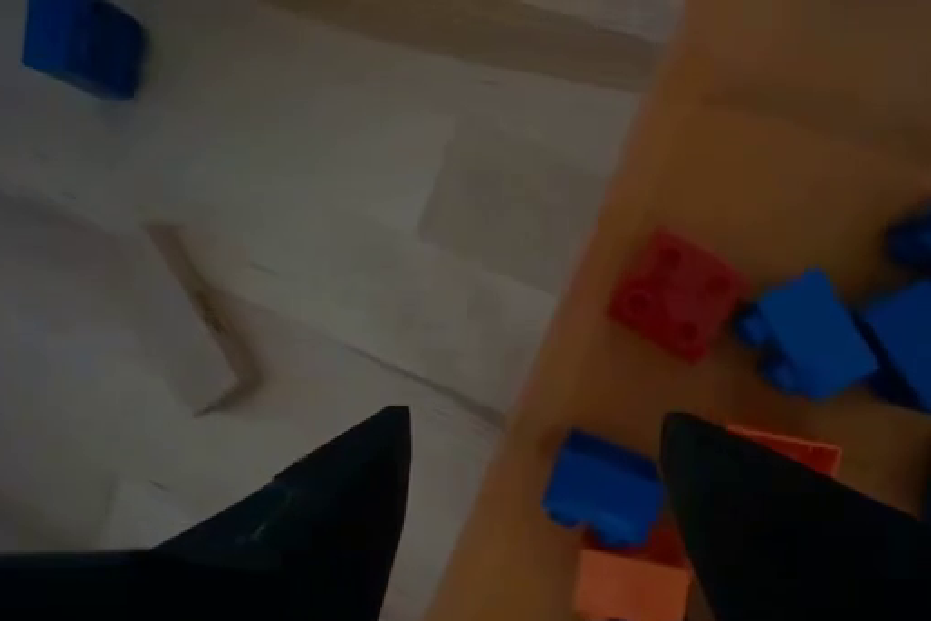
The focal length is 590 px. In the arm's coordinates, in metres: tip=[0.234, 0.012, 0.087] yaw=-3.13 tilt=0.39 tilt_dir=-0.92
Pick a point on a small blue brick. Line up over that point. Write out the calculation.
Small blue brick: at (604, 489)
Spot straight below the gripper: (585, 369)
Error right in the picture: about 0.009 m
Error up in the picture: about -0.031 m
Picture right, in the arm's axes = (cos(yaw), sin(yaw)) = (cos(-3.13), sin(-3.13)) = (-1.000, -0.012)
Picture up, in the arm's axes = (-sin(yaw), cos(yaw)) = (0.012, -1.000)
Move = error right * picture right + error up * picture up = 0.009 * (-1.000, -0.012) + (-0.031) * (0.012, -1.000) = (-0.009, 0.031) m
New position = tip + move = (0.234, 0.012) + (-0.009, 0.031) = (0.225, 0.043) m
Distance to move = sqrt((-0.009)^2 + 0.031^2) = 0.032 m
Lined up to begin with (within 0.02 m)? 0.032 >= 0.02, so no
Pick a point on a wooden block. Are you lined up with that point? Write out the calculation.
Wooden block: at (189, 337)
Spot straight below the gripper: (585, 369)
Error right in the picture: about -0.149 m
Error up in the picture: about 0.010 m
Picture right, in the arm's axes = (cos(yaw), sin(yaw)) = (cos(-3.13), sin(-3.13)) = (-1.000, -0.012)
Picture up, in the arm's axes = (-sin(yaw), cos(yaw)) = (0.012, -1.000)
Move = error right * picture right + error up * picture up = -0.149 * (-1.000, -0.012) + 0.010 * (0.012, -1.000) = (0.149, -0.008) m
New position = tip + move = (0.234, 0.012) + (0.149, -0.008) = (0.383, 0.004) m
Distance to move = sqrt(0.149^2 + (-0.008)^2) = 0.149 m
Lined up (within 0.02 m)? 0.149 >= 0.02, so no
